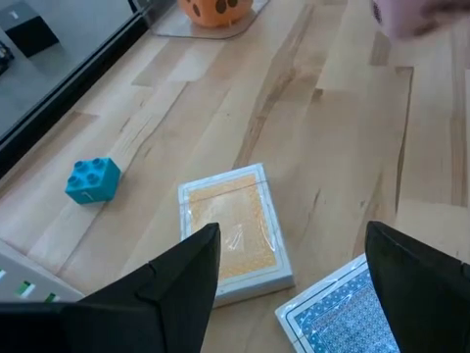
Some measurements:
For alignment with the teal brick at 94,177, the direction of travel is left.
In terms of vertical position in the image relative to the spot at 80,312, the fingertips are further up.
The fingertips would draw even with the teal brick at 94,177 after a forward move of 0.143 m.
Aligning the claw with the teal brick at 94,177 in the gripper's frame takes 0.149 m left and 0.030 m down.
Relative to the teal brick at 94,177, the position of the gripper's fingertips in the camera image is lower.
